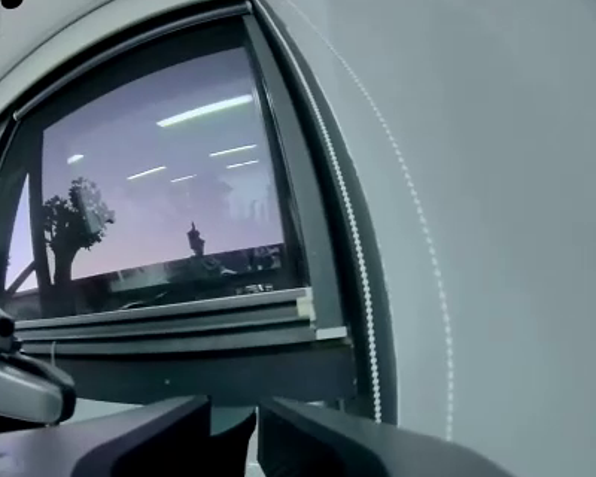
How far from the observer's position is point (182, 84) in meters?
0.55

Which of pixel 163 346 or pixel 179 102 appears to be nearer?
pixel 163 346

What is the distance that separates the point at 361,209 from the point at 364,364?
0.17 m

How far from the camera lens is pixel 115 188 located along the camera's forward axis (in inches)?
18.00

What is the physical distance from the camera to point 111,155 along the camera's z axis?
477 millimetres

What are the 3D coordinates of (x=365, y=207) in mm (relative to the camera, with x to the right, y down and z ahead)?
(76, -35, 264)

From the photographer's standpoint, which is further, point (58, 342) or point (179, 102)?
point (179, 102)

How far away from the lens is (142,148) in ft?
1.61

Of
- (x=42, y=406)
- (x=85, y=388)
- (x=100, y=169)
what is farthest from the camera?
(x=100, y=169)

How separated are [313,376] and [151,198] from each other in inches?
19.72

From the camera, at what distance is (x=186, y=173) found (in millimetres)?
487

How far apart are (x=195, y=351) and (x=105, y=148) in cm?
63.2

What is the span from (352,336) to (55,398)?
0.27 meters

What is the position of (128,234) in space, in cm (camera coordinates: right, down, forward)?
(-38.8, -2.6, 43.7)

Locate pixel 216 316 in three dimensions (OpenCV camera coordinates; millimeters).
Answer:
(-94, 92, 243)

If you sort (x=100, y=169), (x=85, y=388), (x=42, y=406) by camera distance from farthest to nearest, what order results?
1. (x=100, y=169)
2. (x=85, y=388)
3. (x=42, y=406)

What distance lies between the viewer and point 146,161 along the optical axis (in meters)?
0.48

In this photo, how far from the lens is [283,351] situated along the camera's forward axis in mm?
240

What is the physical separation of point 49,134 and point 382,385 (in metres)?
1.11

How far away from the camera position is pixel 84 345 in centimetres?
19.8

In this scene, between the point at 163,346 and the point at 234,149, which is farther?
the point at 234,149

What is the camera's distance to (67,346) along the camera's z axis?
192mm

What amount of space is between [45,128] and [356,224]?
41.72 inches
